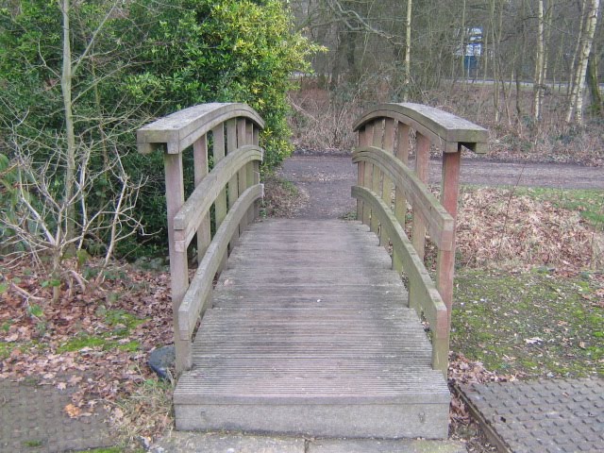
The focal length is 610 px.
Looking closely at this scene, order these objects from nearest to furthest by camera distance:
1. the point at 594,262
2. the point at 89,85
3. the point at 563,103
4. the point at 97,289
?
the point at 97,289 → the point at 89,85 → the point at 594,262 → the point at 563,103

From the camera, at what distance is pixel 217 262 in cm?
389

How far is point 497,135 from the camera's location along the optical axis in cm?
1546

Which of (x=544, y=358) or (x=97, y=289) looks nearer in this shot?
(x=544, y=358)

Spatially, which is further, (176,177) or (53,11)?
(53,11)

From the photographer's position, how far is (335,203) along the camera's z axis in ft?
32.9

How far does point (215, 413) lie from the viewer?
3.01 m

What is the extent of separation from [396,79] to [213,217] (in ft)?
36.2

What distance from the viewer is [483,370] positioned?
3.86 m

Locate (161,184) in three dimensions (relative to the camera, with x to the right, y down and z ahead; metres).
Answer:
(-1.55, -0.47, 6.79)

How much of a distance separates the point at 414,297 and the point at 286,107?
493 cm

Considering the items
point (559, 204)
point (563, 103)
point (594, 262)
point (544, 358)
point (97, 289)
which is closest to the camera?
point (544, 358)

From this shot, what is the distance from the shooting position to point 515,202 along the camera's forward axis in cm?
866

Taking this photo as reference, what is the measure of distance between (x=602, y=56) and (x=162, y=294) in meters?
17.8

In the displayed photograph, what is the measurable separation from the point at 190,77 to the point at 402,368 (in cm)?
438

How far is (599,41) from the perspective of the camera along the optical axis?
17.7 meters

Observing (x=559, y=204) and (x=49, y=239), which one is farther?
(x=559, y=204)

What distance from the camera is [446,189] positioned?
3.34 meters

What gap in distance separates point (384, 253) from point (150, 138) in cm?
285

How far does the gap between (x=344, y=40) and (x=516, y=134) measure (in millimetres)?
5934

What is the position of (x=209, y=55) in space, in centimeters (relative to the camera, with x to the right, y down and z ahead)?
(-99, -185, 661)

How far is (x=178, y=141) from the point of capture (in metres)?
3.07

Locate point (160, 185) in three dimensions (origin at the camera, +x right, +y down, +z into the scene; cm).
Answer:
(-157, -46, 681)
